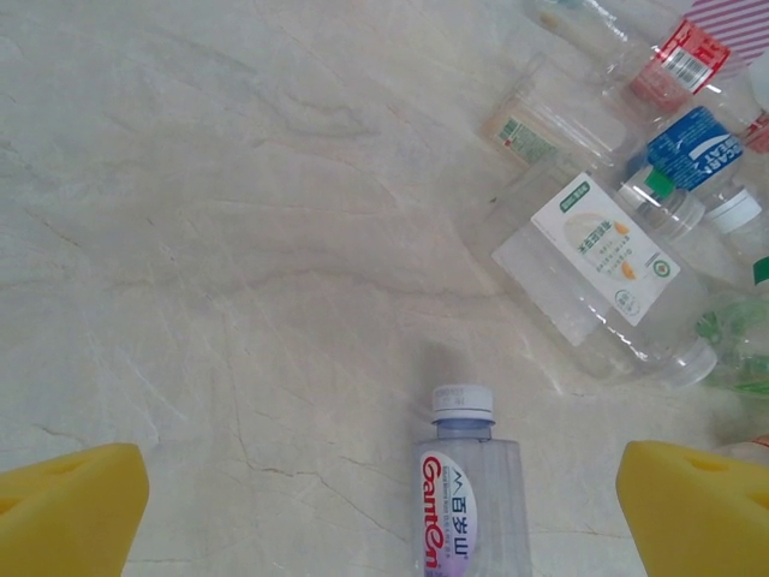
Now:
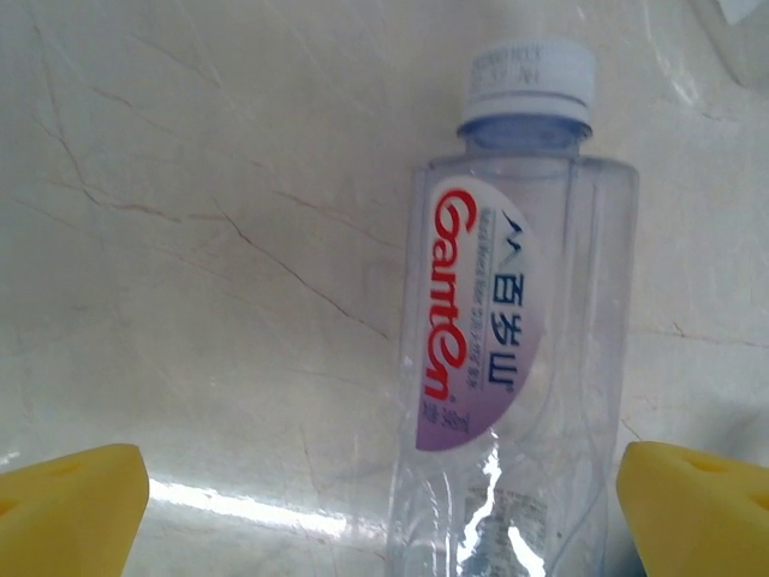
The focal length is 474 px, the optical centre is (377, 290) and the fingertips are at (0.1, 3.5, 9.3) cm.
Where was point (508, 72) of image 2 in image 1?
[450, 399]
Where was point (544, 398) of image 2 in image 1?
[485, 563]
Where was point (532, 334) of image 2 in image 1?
[473, 527]
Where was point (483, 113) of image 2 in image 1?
[442, 417]
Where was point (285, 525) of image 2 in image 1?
out of view
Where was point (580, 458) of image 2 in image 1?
out of view
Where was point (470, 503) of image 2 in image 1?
out of view
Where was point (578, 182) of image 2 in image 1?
[485, 450]
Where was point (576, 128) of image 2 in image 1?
[485, 421]
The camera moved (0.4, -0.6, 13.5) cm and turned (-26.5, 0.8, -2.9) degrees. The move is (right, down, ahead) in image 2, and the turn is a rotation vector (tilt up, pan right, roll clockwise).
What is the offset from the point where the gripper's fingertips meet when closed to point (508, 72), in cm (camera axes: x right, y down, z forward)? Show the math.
Same point in image 1: (450, 399)
Lens distortion: small
Corrected for the turn = (450, 399) rotated by (26.5, -0.8, 2.9) degrees = (443, 179)
Shift in y = 179 − 72 = 107 px
Pixels from centre = 179 − 290 = -111 px
Depth = (focal length × move down − pixels from centre × move ahead) / shift = (474 × (-0.6) − (-111) × 13.5) / 107 = (-284.4 − (-1498.5)) / 107 = 1214.1 / 107 = 11.3 cm
Right of the camera = (x − centre x) × depth / focal length = (508 − 377) × 11.3 / 474 = 3.1 cm
Down from the camera = (y − centre y) × depth / focal length = (72 − 290) × 11.3 / 474 = -5.2 cm
From the fingertips = (right, down, depth) − fingertips = (3.1, -5.2, 11.3) − (0.1, 3.5, 9.3) = (3.0, -8.7, 2.0) cm
Between the fingers? no
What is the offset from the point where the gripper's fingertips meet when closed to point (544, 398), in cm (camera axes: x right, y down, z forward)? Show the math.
Same point in image 1: (485, 563)
Lens distortion: small
Corrected for the turn = (485, 563) rotated by (26.5, -0.8, 2.9) degrees = (457, 322)
Shift in x = 457 − 544 = -87 px
Pixels from centre = 457 − 377 = 80 px
Depth = (focal length × move right − pixels from centre × move ahead) / shift = (474 × 0.4 − 80 × 13.5) / (-87) = (189.6 − 1080) / (-87) = -890.4 / (-87) = 10.2 cm
Right of the camera = (x − centre x) × depth / focal length = (544 − 377) × 10.2 / 474 = 3.6 cm
Down from the camera = (y − centre y) × depth / focal length = (398 − 290) × 10.2 / 474 = 2.3 cm
From the fingertips = (right, down, depth) − fingertips = (3.6, 2.3, 10.2) − (0.1, 3.5, 9.3) = (3.5, -1.2, 0.9) cm
Between the fingers? maybe
